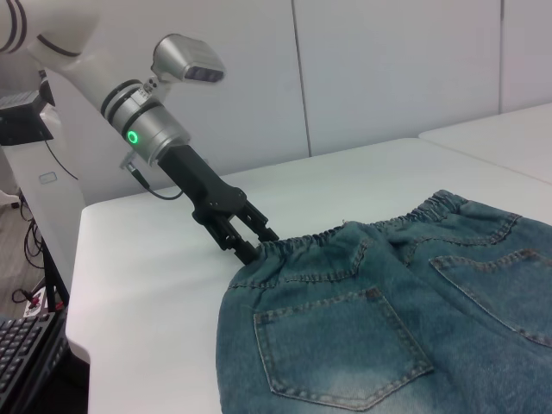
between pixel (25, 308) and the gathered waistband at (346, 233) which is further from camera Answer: pixel (25, 308)
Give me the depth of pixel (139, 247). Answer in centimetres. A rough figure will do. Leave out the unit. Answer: 66
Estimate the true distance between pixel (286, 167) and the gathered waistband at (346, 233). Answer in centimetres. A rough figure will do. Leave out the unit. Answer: 35
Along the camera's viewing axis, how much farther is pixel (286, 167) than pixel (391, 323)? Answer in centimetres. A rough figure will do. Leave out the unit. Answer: 45
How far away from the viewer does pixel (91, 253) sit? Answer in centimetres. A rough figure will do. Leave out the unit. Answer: 66
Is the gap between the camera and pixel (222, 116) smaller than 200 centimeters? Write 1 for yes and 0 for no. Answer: 1
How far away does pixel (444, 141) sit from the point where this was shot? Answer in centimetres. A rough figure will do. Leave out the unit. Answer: 89
